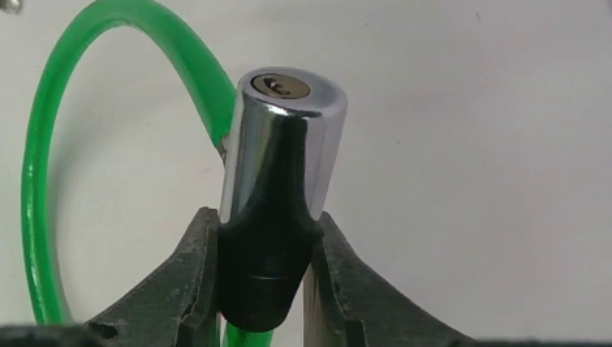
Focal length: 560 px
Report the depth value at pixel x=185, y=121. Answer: The picture puts pixel x=185, y=121 at a depth of 34.4 cm.
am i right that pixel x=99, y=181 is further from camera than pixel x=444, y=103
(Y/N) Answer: N
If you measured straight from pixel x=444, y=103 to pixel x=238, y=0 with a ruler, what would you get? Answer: Pixel x=444, y=103 and pixel x=238, y=0 sit about 17.6 cm from each other.
